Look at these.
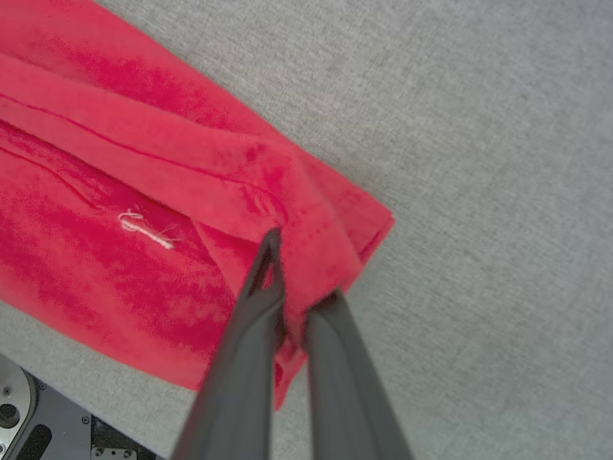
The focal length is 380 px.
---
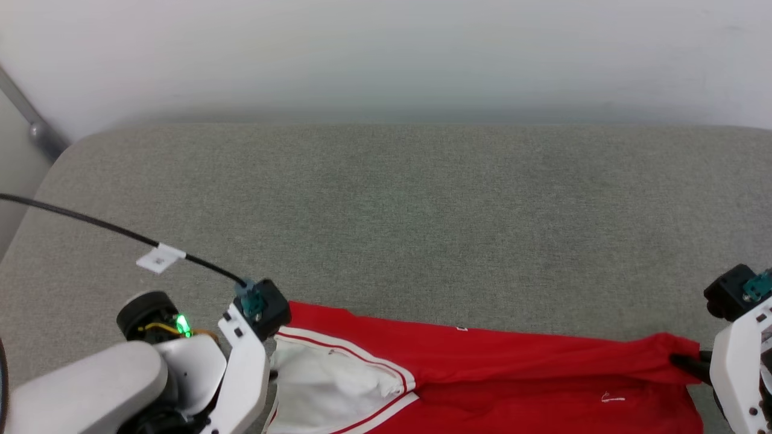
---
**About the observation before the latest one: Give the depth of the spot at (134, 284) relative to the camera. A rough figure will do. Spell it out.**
one hundred sixty-three millimetres

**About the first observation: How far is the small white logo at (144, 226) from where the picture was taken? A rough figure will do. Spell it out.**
one hundred sixty-one millimetres

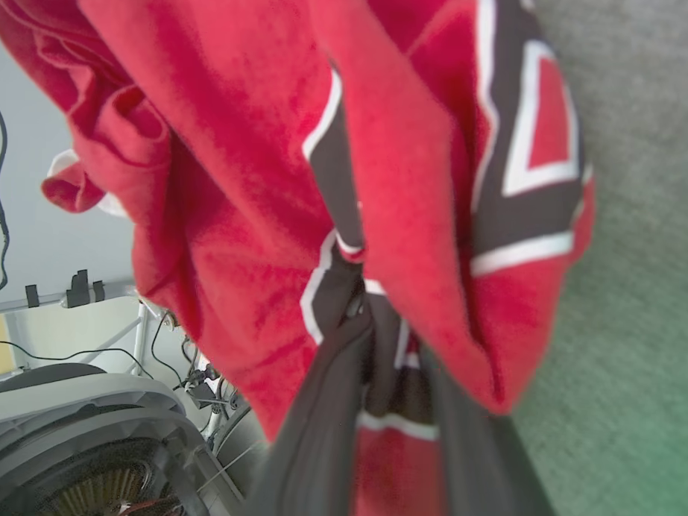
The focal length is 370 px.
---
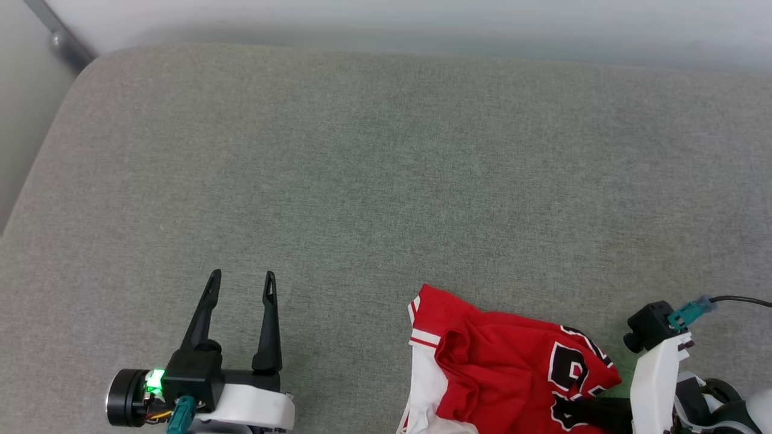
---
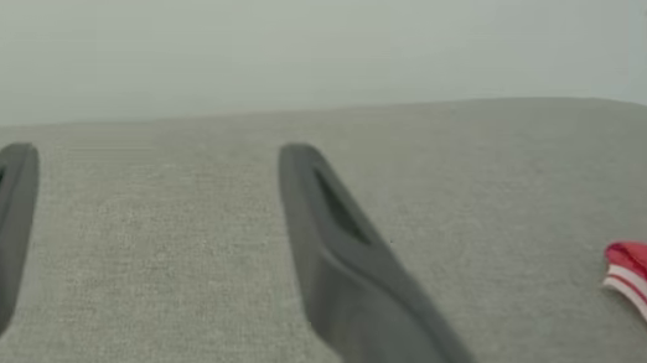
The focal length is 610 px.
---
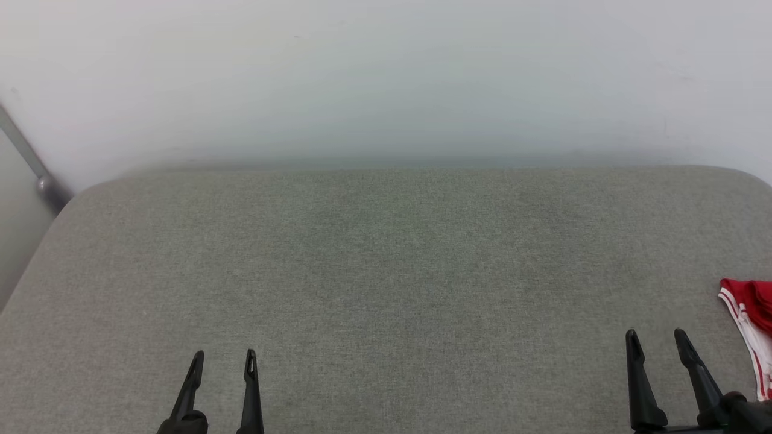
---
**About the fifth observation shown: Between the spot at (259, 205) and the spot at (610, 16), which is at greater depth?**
the spot at (610, 16)

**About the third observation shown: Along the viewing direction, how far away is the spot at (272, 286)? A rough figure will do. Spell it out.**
one hundred fourteen millimetres

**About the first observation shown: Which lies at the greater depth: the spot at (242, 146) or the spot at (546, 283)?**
the spot at (546, 283)

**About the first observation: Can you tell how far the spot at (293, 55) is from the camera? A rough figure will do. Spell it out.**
one hundred sixty-one millimetres

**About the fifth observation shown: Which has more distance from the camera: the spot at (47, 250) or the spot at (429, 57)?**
the spot at (429, 57)

